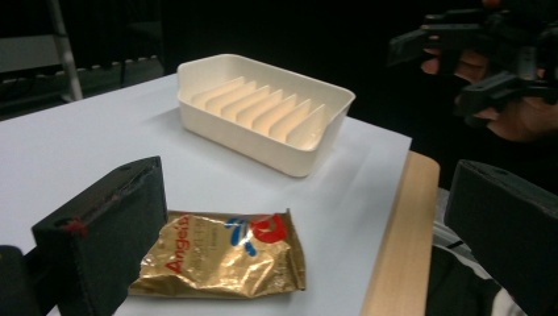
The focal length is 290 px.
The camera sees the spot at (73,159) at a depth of 34.1 cm.
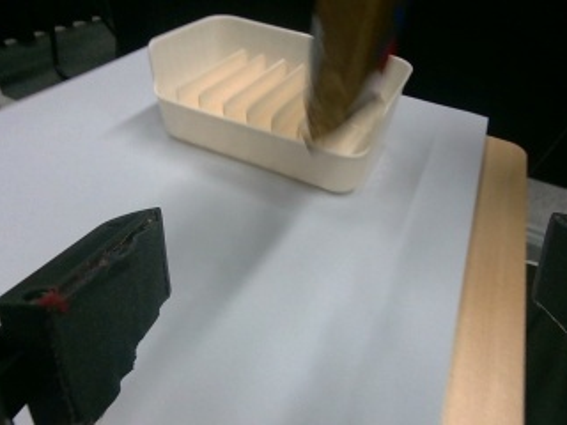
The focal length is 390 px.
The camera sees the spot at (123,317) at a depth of 7.4 cm.
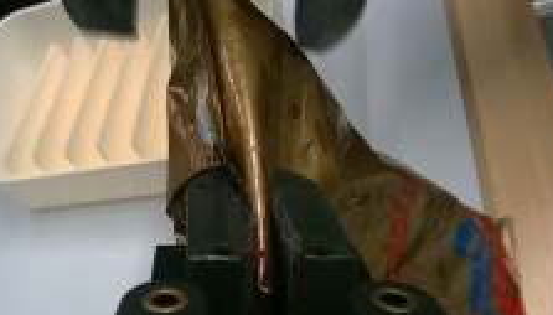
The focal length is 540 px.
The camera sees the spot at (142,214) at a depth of 36.9 cm.
